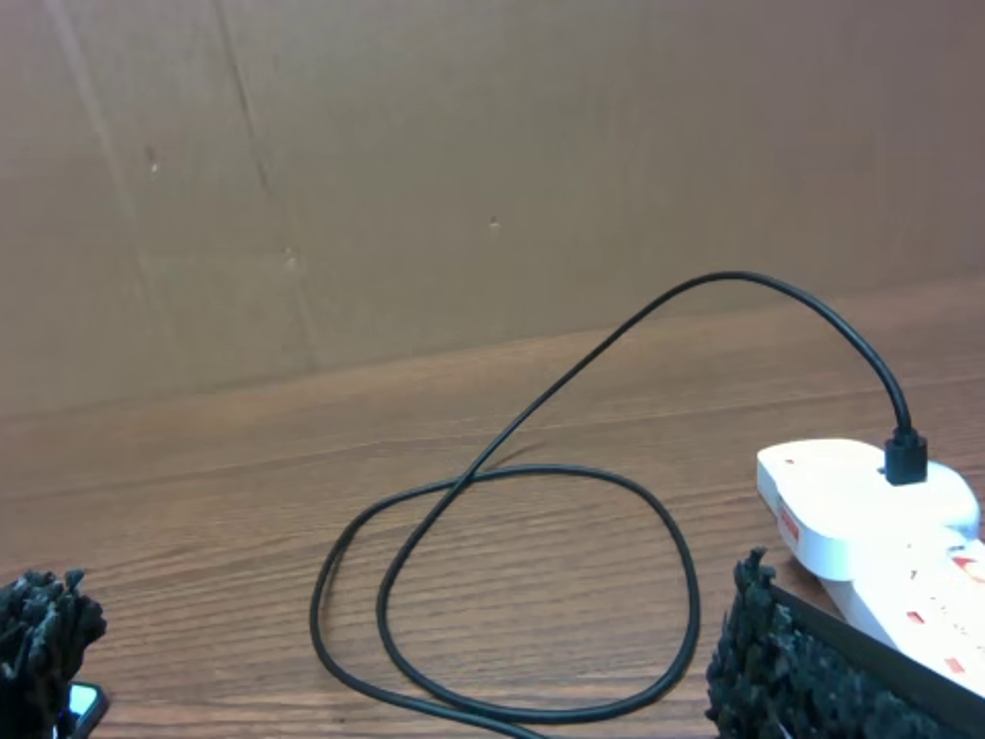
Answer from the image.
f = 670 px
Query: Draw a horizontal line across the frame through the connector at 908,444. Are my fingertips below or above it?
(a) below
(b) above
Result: (a)
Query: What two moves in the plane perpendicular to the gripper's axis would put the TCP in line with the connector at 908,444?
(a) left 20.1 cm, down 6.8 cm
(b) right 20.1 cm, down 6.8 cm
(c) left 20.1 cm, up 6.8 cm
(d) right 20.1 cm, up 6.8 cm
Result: (b)
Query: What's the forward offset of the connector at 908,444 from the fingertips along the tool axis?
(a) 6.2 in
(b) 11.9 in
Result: (a)
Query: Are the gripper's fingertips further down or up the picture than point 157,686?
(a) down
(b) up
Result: (b)
